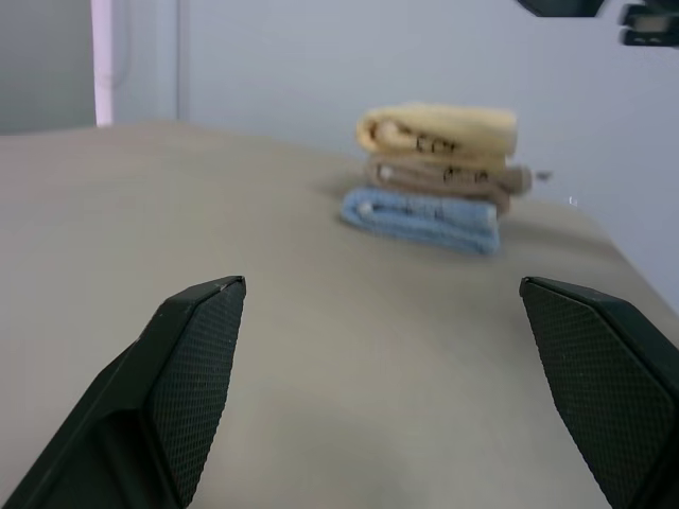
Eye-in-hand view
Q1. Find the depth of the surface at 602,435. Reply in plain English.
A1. From the viewpoint of this photo, the surface at 602,435 is 7.2 centimeters away.

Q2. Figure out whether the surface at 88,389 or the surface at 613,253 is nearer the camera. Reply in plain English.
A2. Between the surface at 613,253 and the surface at 88,389, the one more in the foreground is the surface at 88,389.

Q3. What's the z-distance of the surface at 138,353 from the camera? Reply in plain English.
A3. The estimated depth of the surface at 138,353 from the camera is 6.5 centimeters.

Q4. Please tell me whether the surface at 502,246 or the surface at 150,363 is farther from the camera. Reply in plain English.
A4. Between the surface at 502,246 and the surface at 150,363, the one lying at greater depth is the surface at 502,246.

